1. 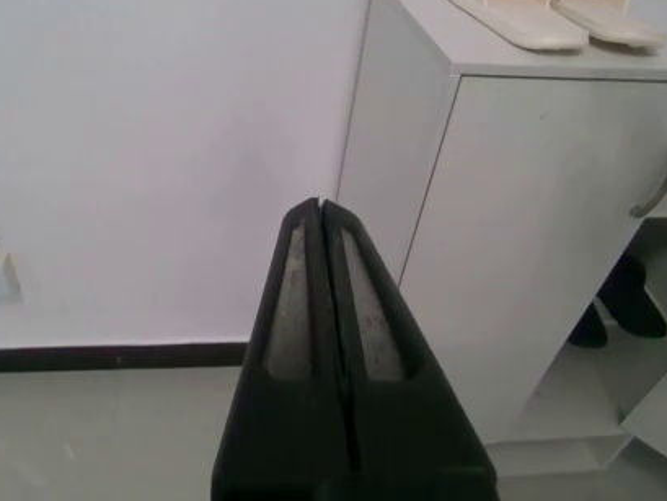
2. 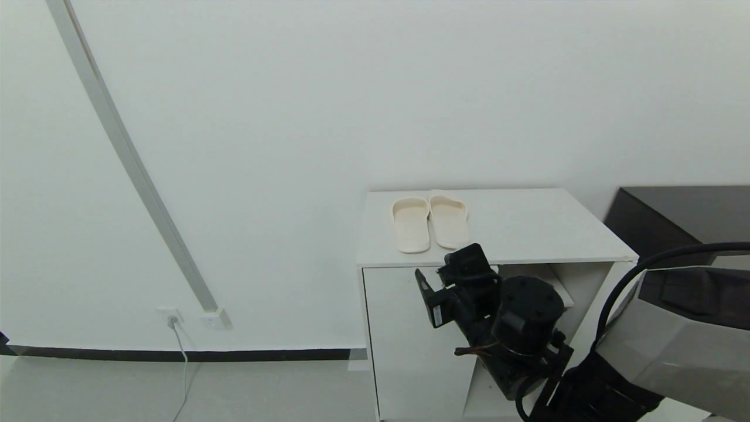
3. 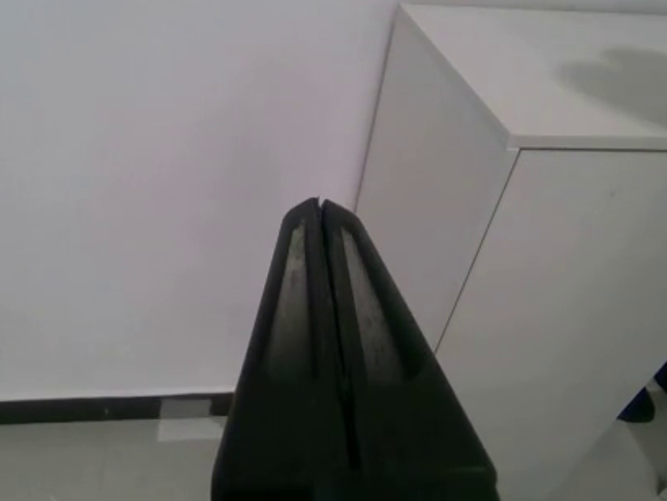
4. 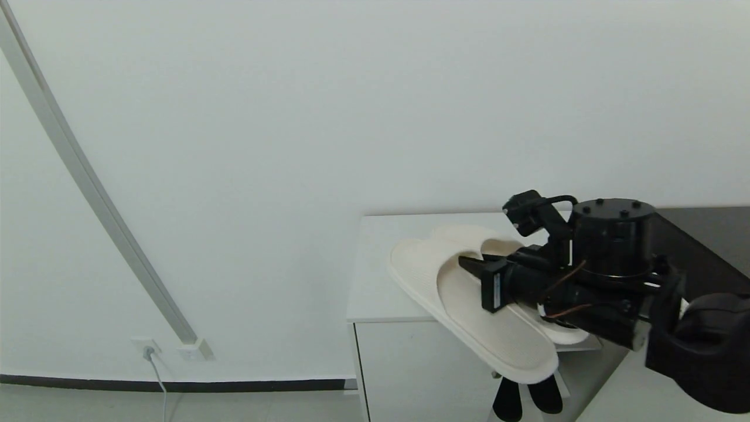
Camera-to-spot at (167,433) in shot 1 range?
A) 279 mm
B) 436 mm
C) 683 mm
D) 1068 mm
D
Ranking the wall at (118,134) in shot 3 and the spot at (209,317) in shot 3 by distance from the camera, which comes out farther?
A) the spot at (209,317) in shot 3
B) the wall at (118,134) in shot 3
A
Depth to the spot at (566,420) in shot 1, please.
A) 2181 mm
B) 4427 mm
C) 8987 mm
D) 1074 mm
D
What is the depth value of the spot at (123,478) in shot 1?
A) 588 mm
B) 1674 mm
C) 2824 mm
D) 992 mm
D
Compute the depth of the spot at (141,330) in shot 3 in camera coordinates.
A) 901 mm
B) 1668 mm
A
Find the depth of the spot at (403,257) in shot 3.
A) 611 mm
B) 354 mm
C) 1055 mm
A
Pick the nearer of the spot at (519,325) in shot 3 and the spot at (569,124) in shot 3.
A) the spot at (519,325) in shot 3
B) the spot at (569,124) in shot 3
B
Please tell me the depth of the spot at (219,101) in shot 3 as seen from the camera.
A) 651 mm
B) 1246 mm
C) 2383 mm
A
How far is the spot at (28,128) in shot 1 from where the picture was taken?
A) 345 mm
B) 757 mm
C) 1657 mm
B
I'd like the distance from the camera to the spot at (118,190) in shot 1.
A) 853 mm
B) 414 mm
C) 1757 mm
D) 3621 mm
A
